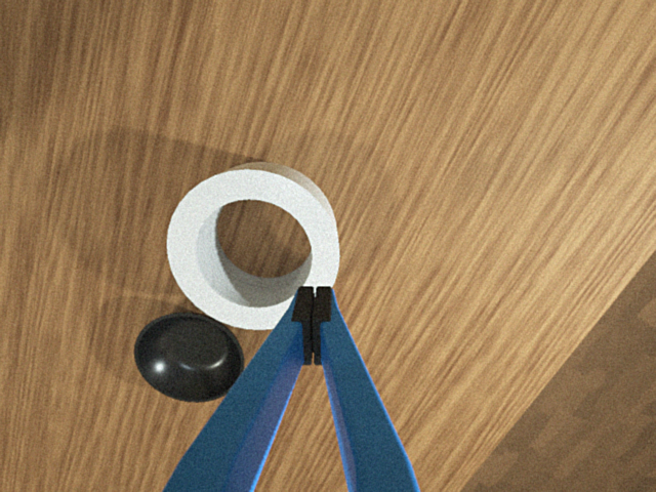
**Is the distance from the camera to the surface at (214,406) smaller than the distance from the camera to the surface at (13,29)? (Y/N)**
N

**How far does the bowl at (189,357) sit from the surface at (350,203)? I need it in mm.**
197

**How far back from the lens is the bowl at (189,357)? I need it in mm.**
291

**Which one's nearer, the surface at (585,69) or the surface at (475,317)?**
surface at (585,69)

**Seen from the camera, which is farther off, the surface at (350,203) or the surface at (604,382)?**
surface at (604,382)

**In this picture, how far from the camera is the surface at (399,131)? I need it in mm.**
233

**Q: distance between the surface at (13,29) and the surface at (604,382)? I need it in mm.**
1561

